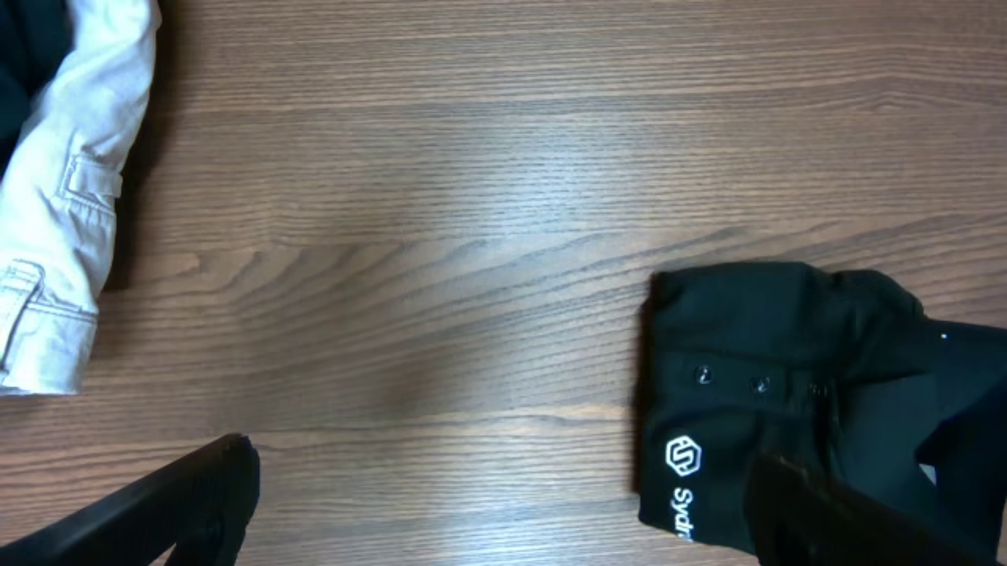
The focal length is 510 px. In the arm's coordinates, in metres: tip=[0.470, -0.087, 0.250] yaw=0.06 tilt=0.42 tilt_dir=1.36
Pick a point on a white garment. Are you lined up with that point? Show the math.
White garment: pixel (60, 186)
Spot straight below the gripper: (460, 314)
Gap right in the image ≈ -0.186 m
Gap up in the image ≈ 0.070 m
Image right, in the arm's axes = (cos(yaw), sin(yaw)) = (cos(0.06), sin(0.06)) = (0.998, 0.060)
Image up, in the arm's axes = (-sin(yaw), cos(yaw)) = (-0.060, 0.998)
Move = gap right · image right + gap up · image up = -0.186 · (0.998, 0.060) + 0.070 · (-0.060, 0.998) = (-0.190, 0.059) m
New position = tip + move = (0.470, -0.087) + (-0.190, 0.059) = (0.280, -0.028) m
Length of the move = √((-0.190)² + 0.059²) = 0.199 m
Lined up (within 0.02 m)? 0.199 ≥ 0.02, so no
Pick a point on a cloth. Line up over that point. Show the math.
Cloth: pixel (809, 371)
Spot straight below the gripper: (460, 314)
Gap right in the image ≈ 0.223 m
Gap up in the image ≈ -0.034 m
Image right, in the arm's axes = (cos(yaw), sin(yaw)) = (cos(0.06), sin(0.06)) = (0.998, 0.060)
Image up, in the arm's axes = (-sin(yaw), cos(yaw)) = (-0.060, 0.998)
Move = gap right · image right + gap up · image up = 0.223 · (0.998, 0.060) + (-0.034) · (-0.060, 0.998) = (0.225, -0.021) m
New position = tip + move = (0.470, -0.087) + (0.225, -0.021) = (0.695, -0.108) m
Length of the move = √(0.225² + (-0.021)²) = 0.226 m
Lined up before moving (within 0.02 m)? 0.226 ≥ 0.02, so no
